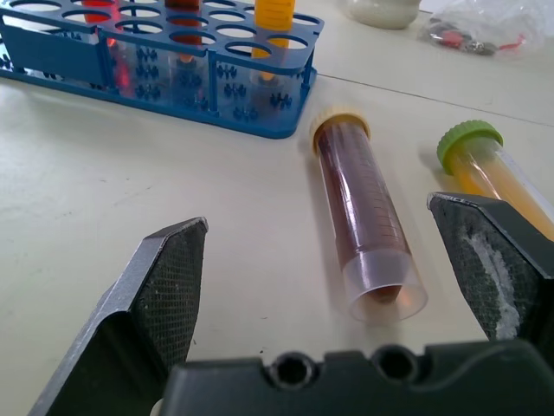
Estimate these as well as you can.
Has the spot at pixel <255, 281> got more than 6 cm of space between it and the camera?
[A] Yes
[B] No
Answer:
A
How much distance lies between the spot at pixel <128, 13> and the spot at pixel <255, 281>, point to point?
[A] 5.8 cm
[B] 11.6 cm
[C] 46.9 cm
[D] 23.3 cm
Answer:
D
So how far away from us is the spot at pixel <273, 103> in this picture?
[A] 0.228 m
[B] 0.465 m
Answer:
A
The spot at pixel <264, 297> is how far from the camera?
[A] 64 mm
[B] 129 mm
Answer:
B
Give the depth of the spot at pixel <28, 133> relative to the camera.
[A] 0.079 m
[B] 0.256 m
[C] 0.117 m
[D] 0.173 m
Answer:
D
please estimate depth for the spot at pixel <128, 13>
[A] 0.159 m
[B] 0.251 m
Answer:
B
